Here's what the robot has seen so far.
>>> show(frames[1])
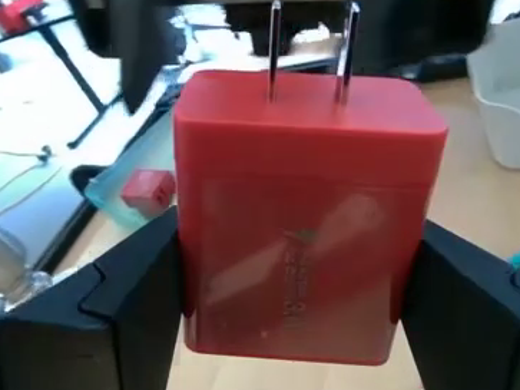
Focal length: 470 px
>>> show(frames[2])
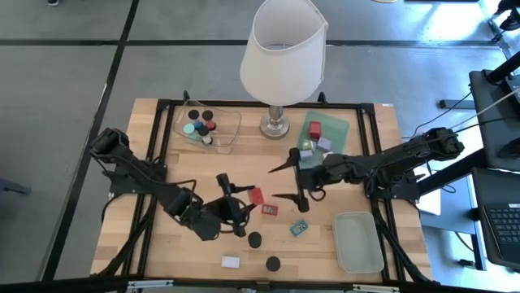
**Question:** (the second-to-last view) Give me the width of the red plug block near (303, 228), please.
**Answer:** About 43mm across.

